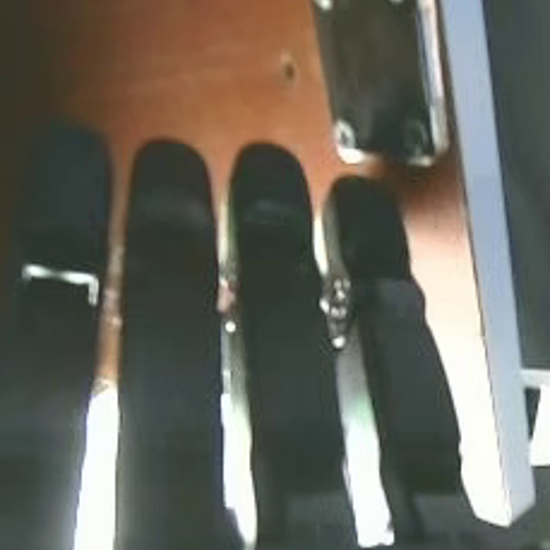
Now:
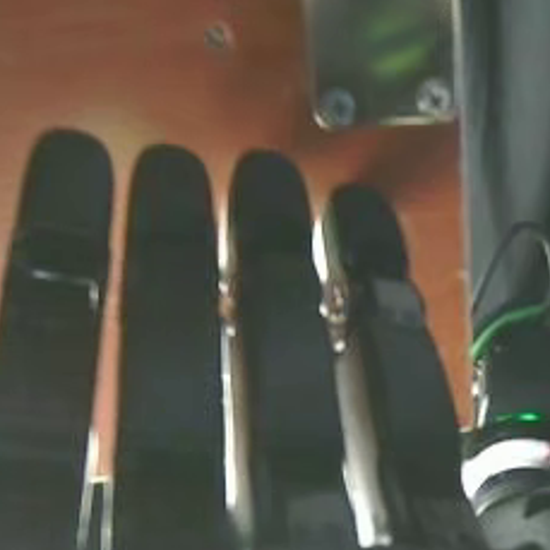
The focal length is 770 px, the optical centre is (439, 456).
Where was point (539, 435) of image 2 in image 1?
out of view
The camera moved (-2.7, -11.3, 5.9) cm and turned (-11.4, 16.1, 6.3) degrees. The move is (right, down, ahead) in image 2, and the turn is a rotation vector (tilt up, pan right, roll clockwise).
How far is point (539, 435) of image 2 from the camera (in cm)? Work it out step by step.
In image 1: out of view, so can't triangulate
Estimated depth ≈ 34.4 cm
